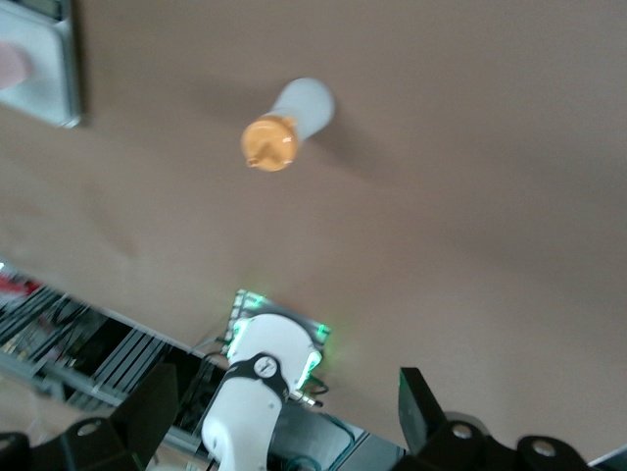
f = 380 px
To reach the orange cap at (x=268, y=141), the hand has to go left.
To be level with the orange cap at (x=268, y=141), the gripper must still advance 22 centimetres.
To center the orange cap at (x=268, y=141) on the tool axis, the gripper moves 3 centimetres to the left and 13 centimetres up.
